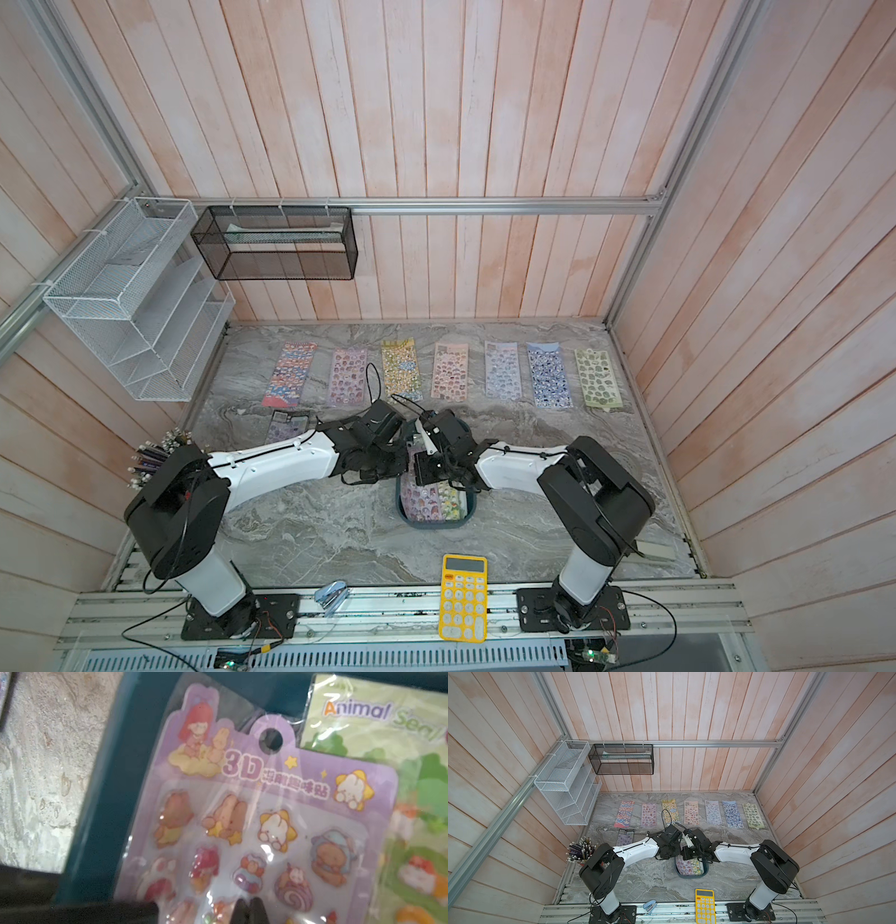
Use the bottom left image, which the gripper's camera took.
### The lilac sheet located at 274,815 relative to the end effector axis, up/down, as seen from the wrist camera? Measure in cm. Round it. Spell it out.
Up: three centimetres

### How deep is the lilac sheet located at 274,815 relative to the fingertips, in the gripper's pointing direction? Measure in cm. Round it. Spell it out.
Two centimetres

### Give the horizontal offset in the image from the fingertips to the lilac sheet located at 274,815. Measure in cm. Round it. Spell it out.
Right: one centimetre

